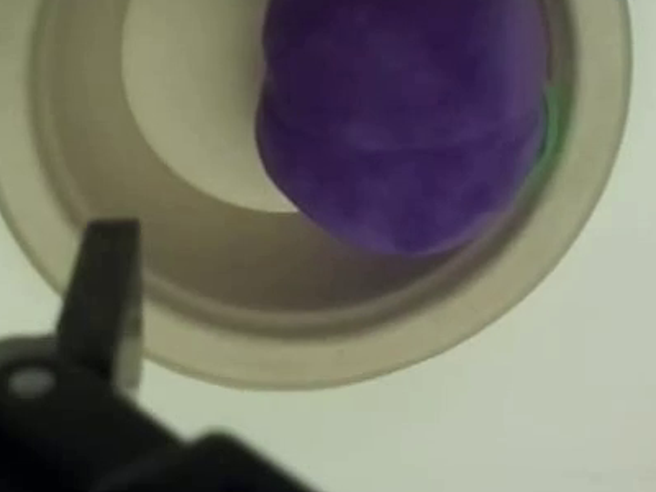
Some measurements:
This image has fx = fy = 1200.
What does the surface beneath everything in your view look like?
It is a plain, pale, whitish surface.

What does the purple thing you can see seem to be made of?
Soft, plush fabric

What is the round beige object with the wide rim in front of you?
It looks like a bowl.

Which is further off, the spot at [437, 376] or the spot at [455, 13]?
The spot at [437, 376]

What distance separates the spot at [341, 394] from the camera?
About 36.2 centimetres

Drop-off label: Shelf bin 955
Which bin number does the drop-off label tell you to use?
Bin 955

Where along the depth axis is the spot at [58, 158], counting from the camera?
About 29.2 centimetres

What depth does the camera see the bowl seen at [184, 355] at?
About 30.9 centimetres

